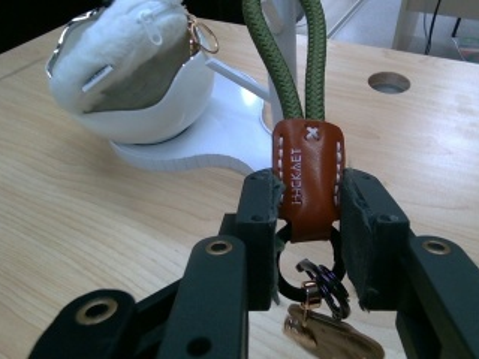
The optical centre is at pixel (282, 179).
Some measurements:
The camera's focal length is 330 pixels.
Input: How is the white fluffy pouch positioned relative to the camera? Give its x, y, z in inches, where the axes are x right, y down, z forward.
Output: (-4.1, -2.8, 9.0)
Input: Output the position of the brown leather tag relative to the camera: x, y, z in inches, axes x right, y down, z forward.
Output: (0.3, -0.4, 3.7)
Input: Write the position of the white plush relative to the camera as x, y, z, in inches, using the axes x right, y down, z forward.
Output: (-4.2, -3.5, 8.2)
